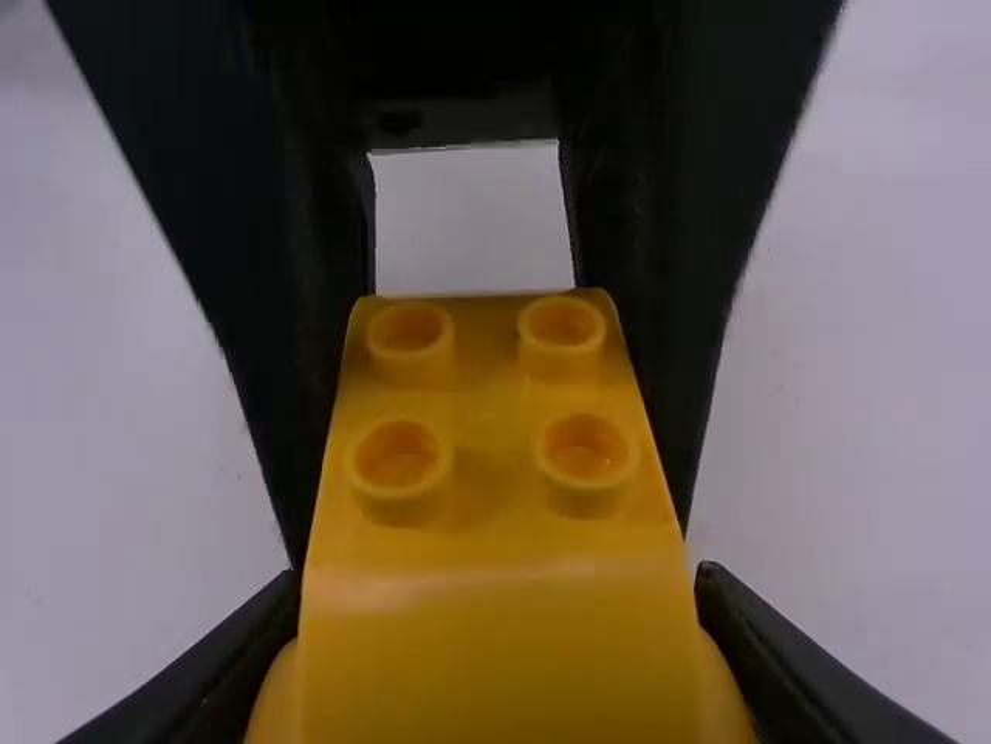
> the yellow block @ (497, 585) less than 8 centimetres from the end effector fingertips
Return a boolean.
True
